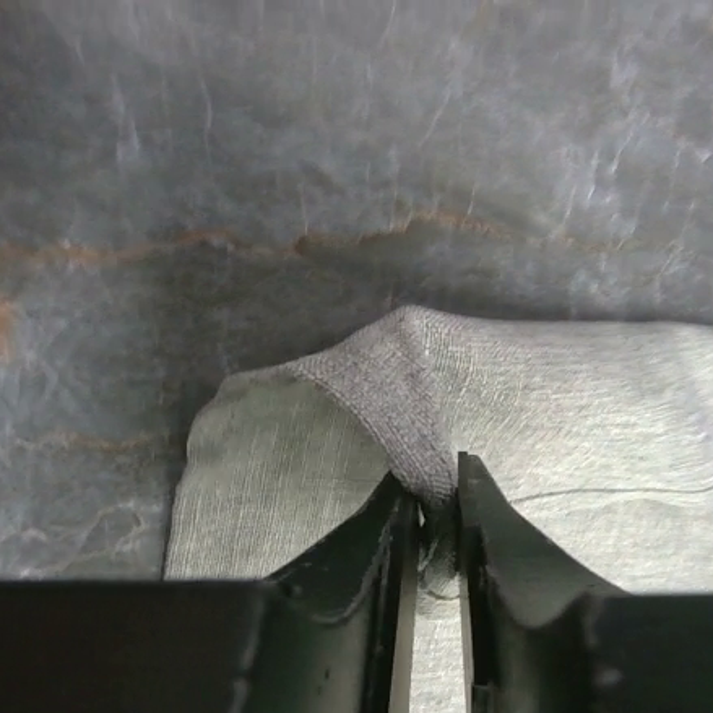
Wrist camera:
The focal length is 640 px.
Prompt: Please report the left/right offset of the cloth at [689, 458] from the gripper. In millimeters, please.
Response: That's 89 mm right.

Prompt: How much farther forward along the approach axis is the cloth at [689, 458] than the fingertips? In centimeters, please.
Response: About 4.5 cm along the axis.

